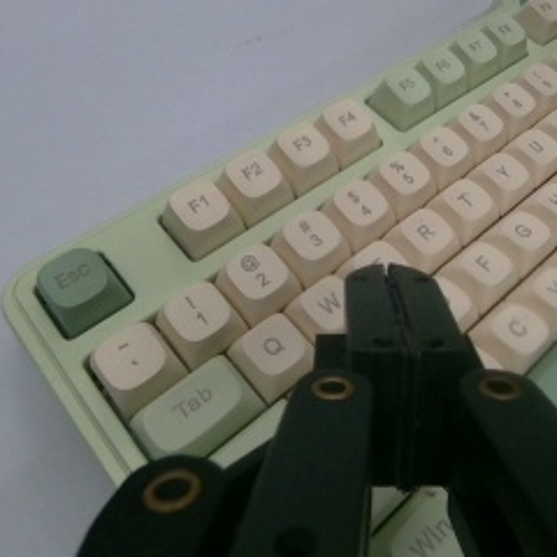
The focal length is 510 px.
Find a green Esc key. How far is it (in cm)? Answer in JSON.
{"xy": [84, 293], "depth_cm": 12.6}
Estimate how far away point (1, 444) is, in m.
0.141
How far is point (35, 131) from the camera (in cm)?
21.1
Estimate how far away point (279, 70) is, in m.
0.240
